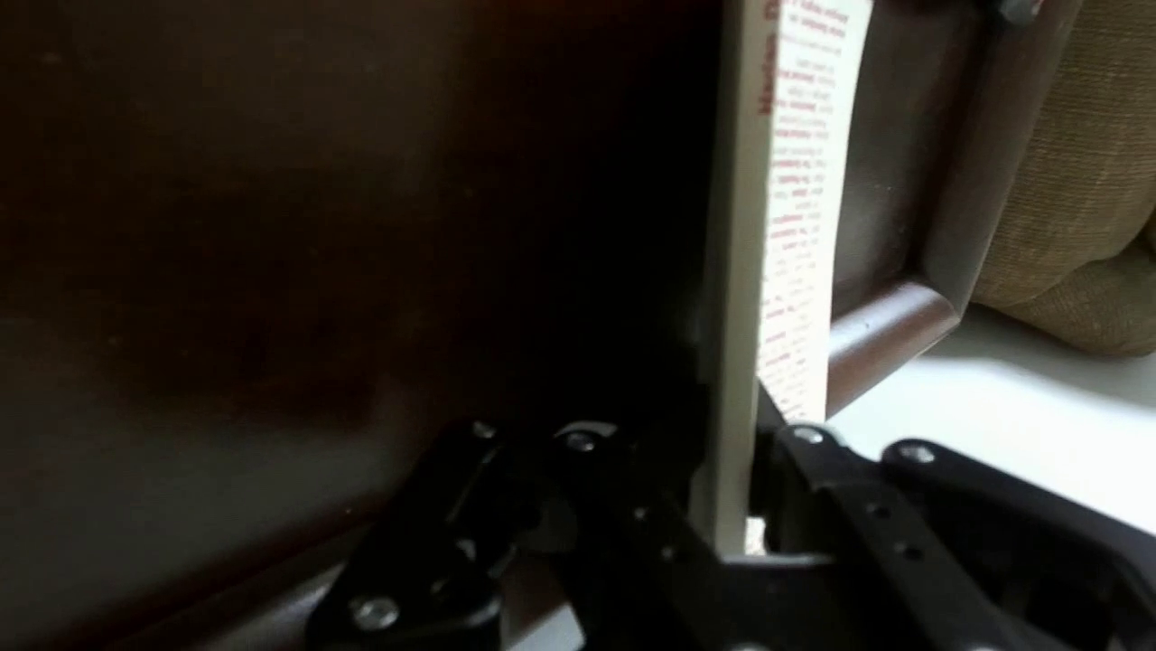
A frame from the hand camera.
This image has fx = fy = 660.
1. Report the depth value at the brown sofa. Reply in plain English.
The brown sofa sits about 20.0 inches away.
